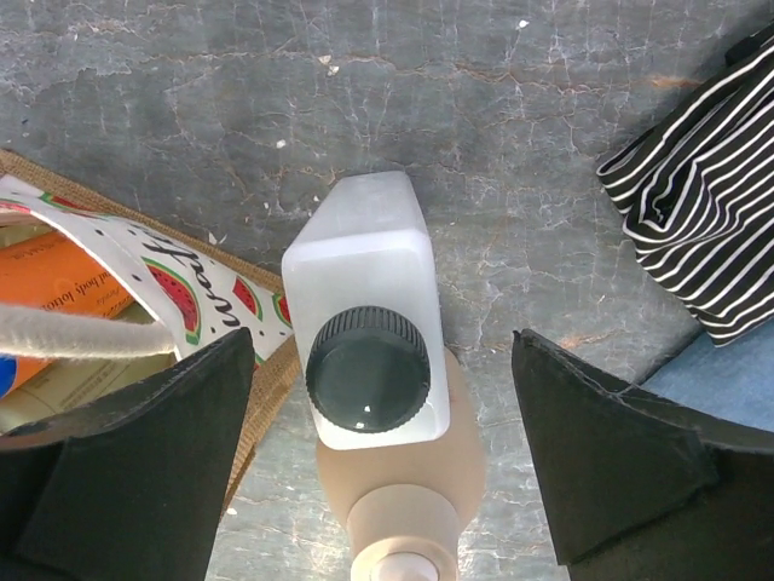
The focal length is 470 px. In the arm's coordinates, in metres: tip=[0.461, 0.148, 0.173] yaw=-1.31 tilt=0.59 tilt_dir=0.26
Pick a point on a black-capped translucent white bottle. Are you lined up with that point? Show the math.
Black-capped translucent white bottle: pixel (364, 242)
Going straight down, the gripper lands at: (381, 345)
Offset right in the picture ≈ -0.005 m
Offset up in the picture ≈ 0.033 m
Picture right, in the arm's axes = (cos(yaw), sin(yaw)) = (cos(-1.31), sin(-1.31)) = (0.258, -0.966)
Picture up, in the arm's axes = (-sin(yaw), cos(yaw)) = (0.966, 0.258)
Move = offset right × picture right + offset up × picture up = -0.005 × (0.258, -0.966) + 0.033 × (0.966, 0.258) = (0.031, 0.013) m
Target = tip + move = (0.461, 0.148) + (0.031, 0.013) = (0.492, 0.161) m
Distance to move = √(0.031² + 0.013²) = 0.034 m
Lined up (within 0.02 m)? 0.034 ≥ 0.02, so no
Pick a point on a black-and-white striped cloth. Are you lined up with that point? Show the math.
Black-and-white striped cloth: pixel (695, 195)
Going straight down, the gripper lands at: (381, 345)
Offset right in the picture ≈ 0.170 m
Offset up in the picture ≈ 0.035 m
Picture right, in the arm's axes = (cos(yaw), sin(yaw)) = (cos(-1.31), sin(-1.31)) = (0.258, -0.966)
Picture up, in the arm's axes = (-sin(yaw), cos(yaw)) = (0.966, 0.258)
Move = offset right × picture right + offset up × picture up = 0.170 × (0.258, -0.966) + 0.035 × (0.966, 0.258) = (0.078, -0.155) m
Target = tip + move = (0.461, 0.148) + (0.078, -0.155) = (0.539, -0.007) m
Distance to move = √(0.078² + (-0.155)²) = 0.174 m
Lined up (within 0.02 m)? 0.174 ≥ 0.02, so no
